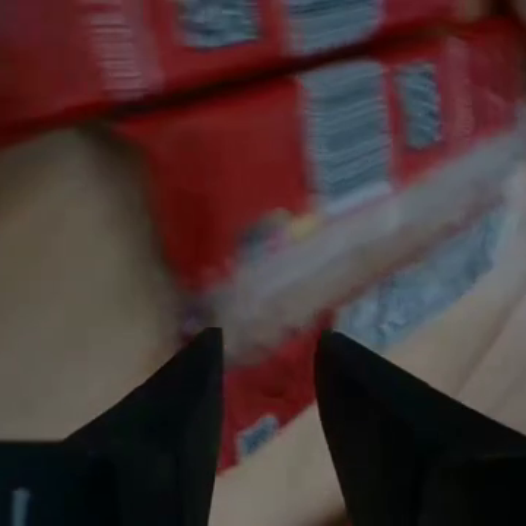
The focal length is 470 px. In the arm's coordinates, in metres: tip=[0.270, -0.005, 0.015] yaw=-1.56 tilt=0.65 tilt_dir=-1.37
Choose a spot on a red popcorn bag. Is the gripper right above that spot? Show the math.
Red popcorn bag: pixel (347, 219)
Spot straight below the gripper: (246, 336)
Offset right in the picture ≈ 0.031 m
Offset up in the picture ≈ 0.028 m
Picture right, in the arm's axes = (cos(yaw), sin(yaw)) = (cos(-1.56), sin(-1.56)) = (0.011, -1.000)
Picture up, in the arm's axes = (-sin(yaw), cos(yaw)) = (1.000, 0.011)
Move = offset right × picture right + offset up × picture up = 0.031 × (0.011, -1.000) + 0.028 × (1.000, 0.011) = (0.028, -0.031) m
Target = tip + move = (0.270, -0.005) + (0.028, -0.031) = (0.298, -0.036) m
Length of the move = √(0.028² + (-0.031)²) = 0.042 m
Lined up (within 0.02 m)? 0.042 ≥ 0.02, so no
